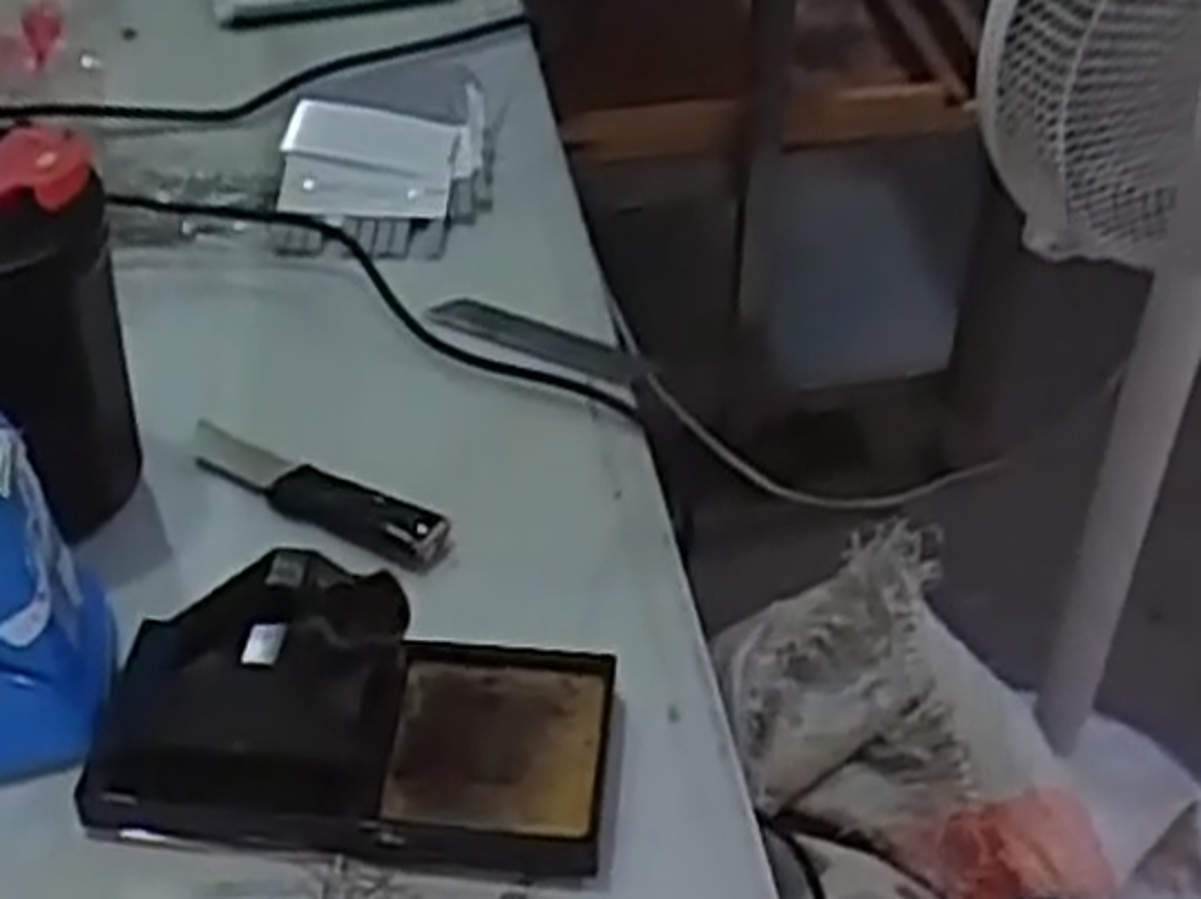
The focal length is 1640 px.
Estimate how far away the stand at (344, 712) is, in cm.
49.0
